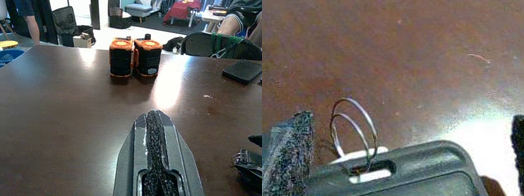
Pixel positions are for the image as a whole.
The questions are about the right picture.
Need to know how much deeper the spot at pixel column 457, row 3 is than the spot at pixel column 433, row 164. Approx. 5.4 cm
What's the depth of the spot at pixel column 427, row 76 in this frame? Approx. 15.0 cm
Tell me how far into the scene the spot at pixel column 276, row 184 sits, measured from the camera. Approx. 7.9 cm
